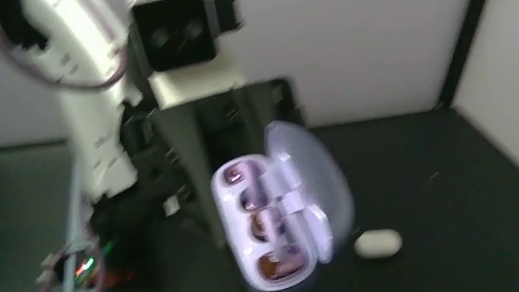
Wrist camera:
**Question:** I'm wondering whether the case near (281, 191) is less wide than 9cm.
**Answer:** yes

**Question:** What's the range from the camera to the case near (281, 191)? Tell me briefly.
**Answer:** The case near (281, 191) sits 17.7cm from the camera.

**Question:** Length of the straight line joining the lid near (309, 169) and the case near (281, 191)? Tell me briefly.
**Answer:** The real-world distance between the lid near (309, 169) and the case near (281, 191) is approximately 1.8cm.

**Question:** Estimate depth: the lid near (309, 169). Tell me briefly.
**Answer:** The distance between the lens and the lid near (309, 169) is 16.7cm.

